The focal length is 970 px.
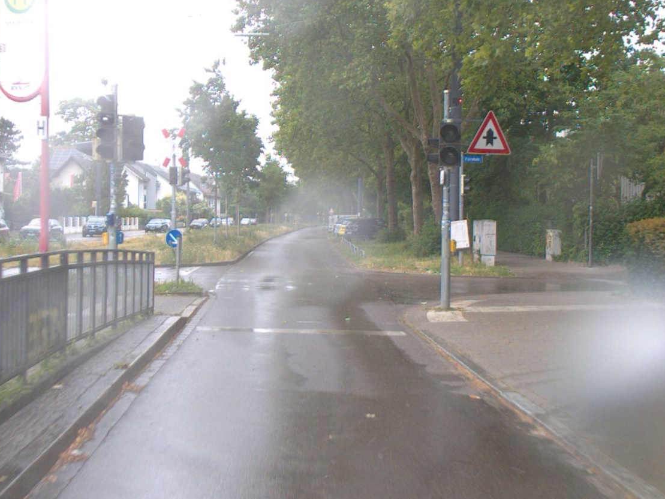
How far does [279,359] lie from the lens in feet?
34.9

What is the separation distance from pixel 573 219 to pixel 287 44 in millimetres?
14262

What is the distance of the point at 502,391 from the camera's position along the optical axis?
9.05 meters

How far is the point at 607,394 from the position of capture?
28.2 feet

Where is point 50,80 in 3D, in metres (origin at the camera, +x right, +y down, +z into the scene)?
(-2.58, -1.47, 8.71)

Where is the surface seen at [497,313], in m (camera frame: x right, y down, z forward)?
(2.67, 0.99, 15.87)

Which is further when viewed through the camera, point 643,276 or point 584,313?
point 643,276

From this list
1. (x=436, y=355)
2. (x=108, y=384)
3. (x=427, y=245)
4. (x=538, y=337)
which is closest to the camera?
(x=108, y=384)

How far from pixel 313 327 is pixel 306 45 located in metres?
30.2

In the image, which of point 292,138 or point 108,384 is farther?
point 292,138

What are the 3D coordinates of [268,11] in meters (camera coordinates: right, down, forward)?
(-2.48, -8.82, 37.34)

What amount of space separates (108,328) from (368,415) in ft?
15.5

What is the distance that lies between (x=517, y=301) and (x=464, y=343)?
5.69 meters

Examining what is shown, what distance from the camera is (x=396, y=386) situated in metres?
9.14

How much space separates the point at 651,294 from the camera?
18.8 m

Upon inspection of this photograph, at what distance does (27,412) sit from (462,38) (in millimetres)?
14080

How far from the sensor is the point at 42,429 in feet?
20.9

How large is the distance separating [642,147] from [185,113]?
14801mm

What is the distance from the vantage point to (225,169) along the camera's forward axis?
37.8 metres

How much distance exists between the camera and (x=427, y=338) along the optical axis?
13078 mm

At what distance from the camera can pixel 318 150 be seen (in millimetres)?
65025

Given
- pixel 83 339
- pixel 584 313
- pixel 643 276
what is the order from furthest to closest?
pixel 643 276, pixel 584 313, pixel 83 339

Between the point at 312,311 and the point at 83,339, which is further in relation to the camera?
the point at 312,311
